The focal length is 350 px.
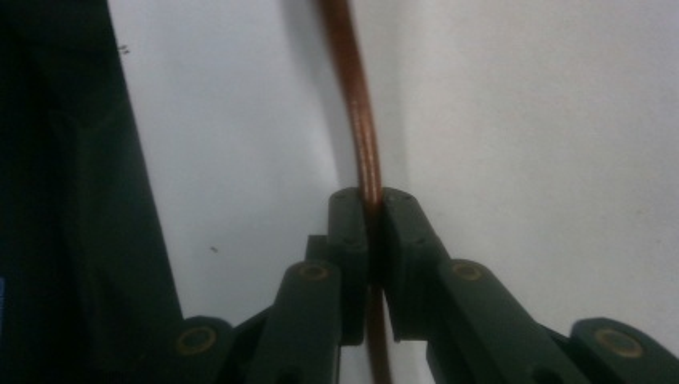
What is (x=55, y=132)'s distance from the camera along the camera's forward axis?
0.16 m

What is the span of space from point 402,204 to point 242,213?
5.7 cm

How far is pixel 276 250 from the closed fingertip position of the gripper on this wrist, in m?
0.03

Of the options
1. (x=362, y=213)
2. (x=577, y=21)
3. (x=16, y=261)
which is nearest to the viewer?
(x=362, y=213)

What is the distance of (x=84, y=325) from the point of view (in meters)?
0.16

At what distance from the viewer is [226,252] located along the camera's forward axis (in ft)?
0.39

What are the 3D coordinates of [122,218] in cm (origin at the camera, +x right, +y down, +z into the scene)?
(-9.7, 1.2, 15.5)

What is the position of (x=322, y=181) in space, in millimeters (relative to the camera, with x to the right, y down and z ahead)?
(-5, -3, 115)

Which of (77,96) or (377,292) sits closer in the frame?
(377,292)

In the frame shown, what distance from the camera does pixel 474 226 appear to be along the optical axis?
4.54 inches

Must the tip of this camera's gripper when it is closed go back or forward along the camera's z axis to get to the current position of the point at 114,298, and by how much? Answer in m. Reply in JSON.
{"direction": "forward", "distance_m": 0.048}

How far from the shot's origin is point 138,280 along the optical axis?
15.8 cm

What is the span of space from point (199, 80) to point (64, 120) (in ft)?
0.29

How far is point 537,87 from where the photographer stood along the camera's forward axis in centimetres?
11.0

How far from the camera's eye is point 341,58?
96 mm

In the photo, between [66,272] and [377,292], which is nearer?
[377,292]

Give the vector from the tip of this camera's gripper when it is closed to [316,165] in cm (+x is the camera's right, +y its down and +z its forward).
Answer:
(-1.6, -1.5, 0.2)

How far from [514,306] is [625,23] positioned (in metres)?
0.11

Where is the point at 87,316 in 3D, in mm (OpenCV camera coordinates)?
(-120, 59, 165)

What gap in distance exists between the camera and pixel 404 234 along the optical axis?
0.07m

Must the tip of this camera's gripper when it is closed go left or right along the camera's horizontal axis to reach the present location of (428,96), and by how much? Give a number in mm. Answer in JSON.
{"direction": "right", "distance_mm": 20}

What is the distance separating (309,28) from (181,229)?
79 millimetres

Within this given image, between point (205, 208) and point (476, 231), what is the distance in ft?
0.30

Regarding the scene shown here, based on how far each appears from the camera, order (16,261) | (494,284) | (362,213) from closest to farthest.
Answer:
(494,284), (362,213), (16,261)

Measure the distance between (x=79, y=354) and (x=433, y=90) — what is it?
0.20 meters

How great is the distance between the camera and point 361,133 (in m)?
0.09

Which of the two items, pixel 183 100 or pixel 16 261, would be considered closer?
pixel 183 100
